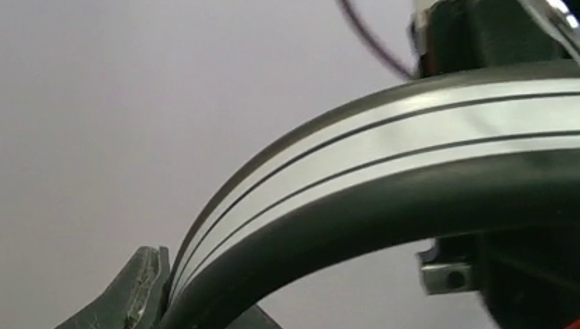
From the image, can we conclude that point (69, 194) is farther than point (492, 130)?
Yes

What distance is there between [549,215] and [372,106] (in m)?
0.027

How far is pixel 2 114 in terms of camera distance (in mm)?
730

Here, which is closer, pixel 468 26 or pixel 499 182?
pixel 499 182

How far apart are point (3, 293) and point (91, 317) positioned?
0.778 meters

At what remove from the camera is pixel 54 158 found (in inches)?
29.20

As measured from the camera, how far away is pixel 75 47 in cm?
71.9

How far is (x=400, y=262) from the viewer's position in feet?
2.540

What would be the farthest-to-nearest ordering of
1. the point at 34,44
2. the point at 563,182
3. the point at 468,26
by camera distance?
the point at 34,44 → the point at 468,26 → the point at 563,182

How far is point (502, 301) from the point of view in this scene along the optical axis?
19.3cm

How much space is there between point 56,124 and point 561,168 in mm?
741

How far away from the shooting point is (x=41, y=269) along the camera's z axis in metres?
0.765

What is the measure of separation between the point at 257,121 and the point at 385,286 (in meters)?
0.262

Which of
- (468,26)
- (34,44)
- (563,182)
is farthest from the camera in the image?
(34,44)

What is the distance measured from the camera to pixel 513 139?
0.073 metres

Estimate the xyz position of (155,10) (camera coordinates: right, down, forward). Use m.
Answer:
(-0.164, -0.186, 0.714)

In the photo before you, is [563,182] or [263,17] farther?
[263,17]

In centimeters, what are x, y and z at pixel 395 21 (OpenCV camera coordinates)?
(11.9, -16.6, 71.8)

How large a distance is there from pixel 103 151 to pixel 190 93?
134 millimetres

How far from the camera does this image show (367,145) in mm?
79

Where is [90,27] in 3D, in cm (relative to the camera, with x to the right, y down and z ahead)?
(-24.6, -16.9, 71.5)

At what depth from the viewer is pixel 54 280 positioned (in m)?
0.767

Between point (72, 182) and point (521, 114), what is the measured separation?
739 millimetres
